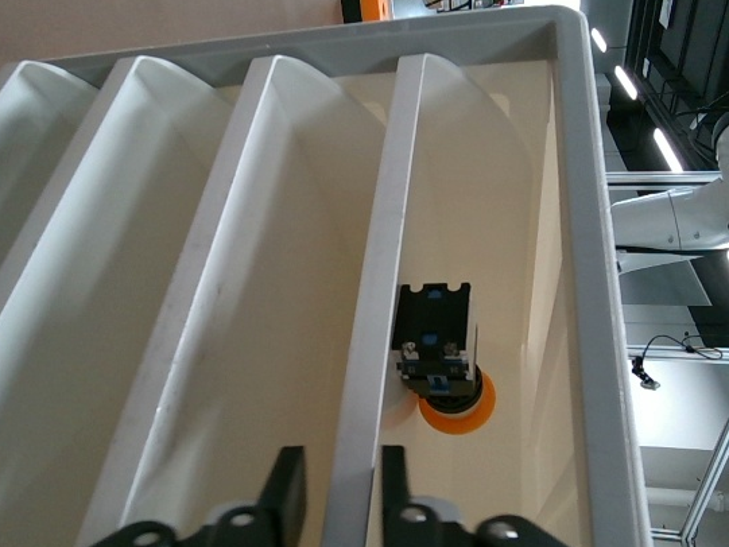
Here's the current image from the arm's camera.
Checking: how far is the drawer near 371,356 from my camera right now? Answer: around 0.157 meters
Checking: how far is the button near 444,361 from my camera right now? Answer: around 0.198 meters
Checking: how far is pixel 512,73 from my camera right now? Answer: around 0.224 meters
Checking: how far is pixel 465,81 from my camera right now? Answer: around 0.227 meters
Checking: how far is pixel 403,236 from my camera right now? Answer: around 0.180 meters
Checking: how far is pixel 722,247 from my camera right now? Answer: around 0.650 meters
